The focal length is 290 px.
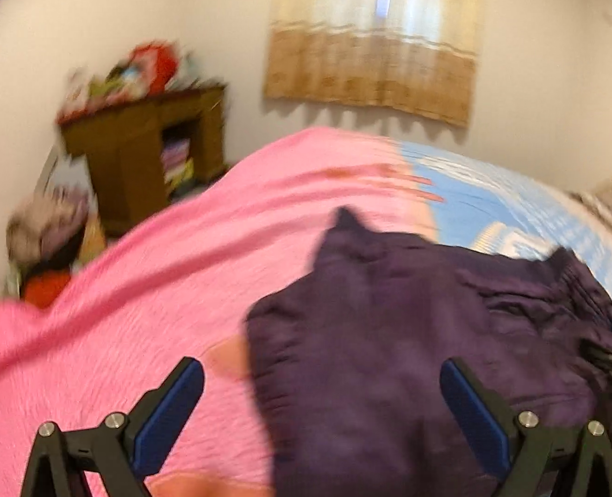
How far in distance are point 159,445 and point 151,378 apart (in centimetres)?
11.4

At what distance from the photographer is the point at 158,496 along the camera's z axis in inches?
3.65

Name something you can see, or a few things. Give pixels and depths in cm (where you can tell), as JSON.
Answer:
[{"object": "dark purple padded jacket", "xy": [397, 362]}, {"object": "brown desk", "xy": [143, 149], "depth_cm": 106.1}]

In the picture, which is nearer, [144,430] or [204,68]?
[144,430]

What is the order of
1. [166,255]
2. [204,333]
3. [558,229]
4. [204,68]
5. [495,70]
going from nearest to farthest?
[204,333] < [166,255] < [558,229] < [495,70] < [204,68]

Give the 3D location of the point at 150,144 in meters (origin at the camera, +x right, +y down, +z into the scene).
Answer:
(-0.708, -0.490, 1.093)

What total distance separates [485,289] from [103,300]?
346 mm

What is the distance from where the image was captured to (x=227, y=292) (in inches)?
8.96

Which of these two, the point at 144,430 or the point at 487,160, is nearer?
the point at 144,430

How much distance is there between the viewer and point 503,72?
1255 mm

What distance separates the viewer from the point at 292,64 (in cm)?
150.5

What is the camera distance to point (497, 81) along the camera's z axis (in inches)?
51.34

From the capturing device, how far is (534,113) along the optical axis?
1318mm

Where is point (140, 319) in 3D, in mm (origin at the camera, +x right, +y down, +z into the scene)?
(-131, 52, 191)

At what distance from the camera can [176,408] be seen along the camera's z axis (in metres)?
0.077

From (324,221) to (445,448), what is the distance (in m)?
0.270

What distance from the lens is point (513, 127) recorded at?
4.675ft

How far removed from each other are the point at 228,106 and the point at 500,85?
1.840 m
